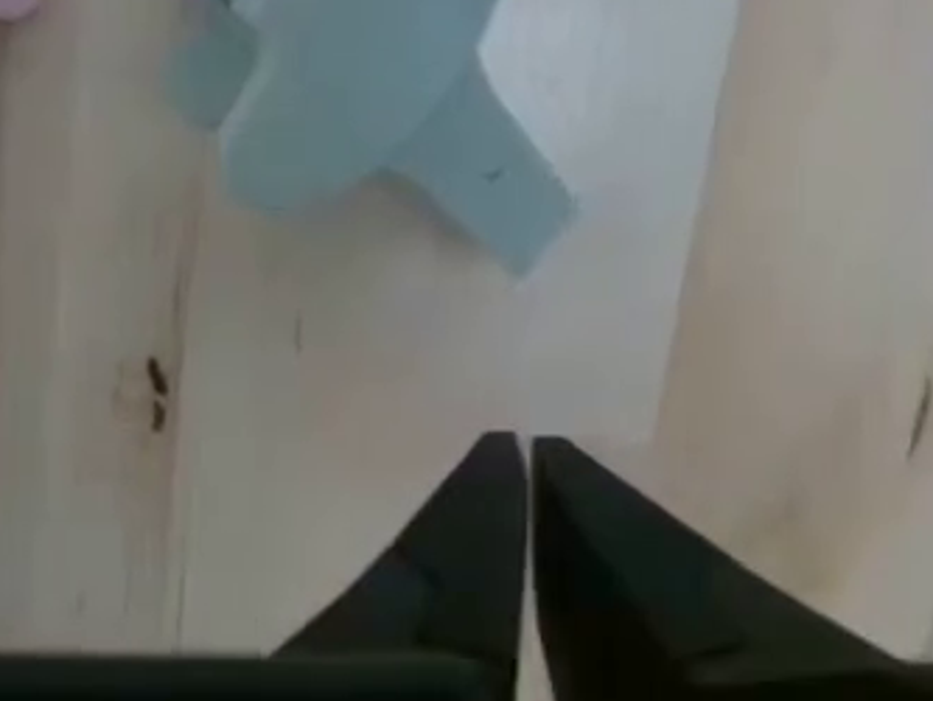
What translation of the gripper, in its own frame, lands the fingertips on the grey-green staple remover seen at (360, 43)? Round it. left 0.02 m / up 0.05 m / forward 0.03 m
